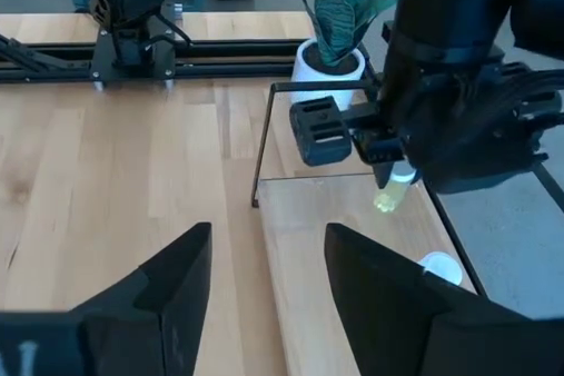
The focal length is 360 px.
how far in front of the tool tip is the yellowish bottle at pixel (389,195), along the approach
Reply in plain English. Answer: The forward offset of the yellowish bottle at pixel (389,195) from the gripper's fingertips along the gripper's pointing direction is 22.5 centimetres.
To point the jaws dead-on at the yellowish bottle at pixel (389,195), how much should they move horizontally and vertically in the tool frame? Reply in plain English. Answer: To center the yellowish bottle at pixel (389,195) on the tool axis, the gripper moves 14.0 centimetres right and 7.8 centimetres down.
